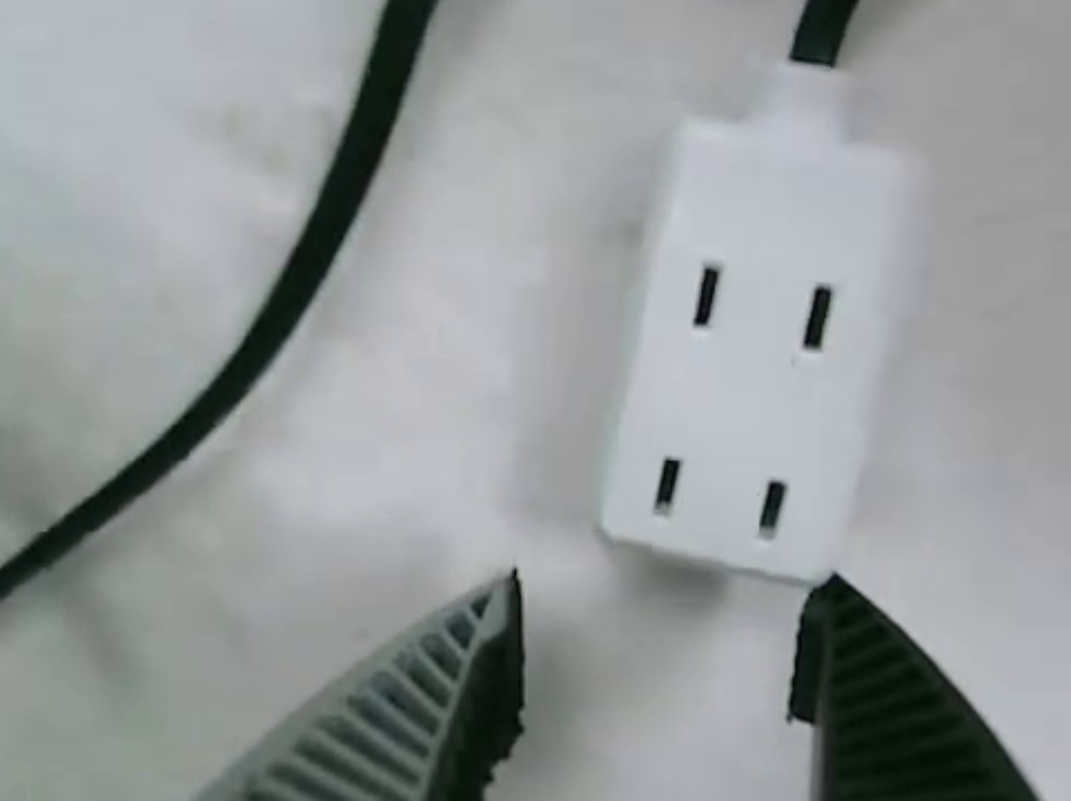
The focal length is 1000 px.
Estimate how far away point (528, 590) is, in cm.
14.4
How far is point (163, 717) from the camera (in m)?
0.155
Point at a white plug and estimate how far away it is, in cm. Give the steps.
Pixel: (782, 236)
Endpoints: (719, 567), (814, 68)
Size in the image = sqrt((814 - 719)^2 + (567 - 68)^2) = 508 px
True size ≈ 5.6 cm
Distance from the camera = focal length * true size / size in the image = 1000 * 5.6 / 508 = 11.0 cm
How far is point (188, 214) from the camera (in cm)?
13.0
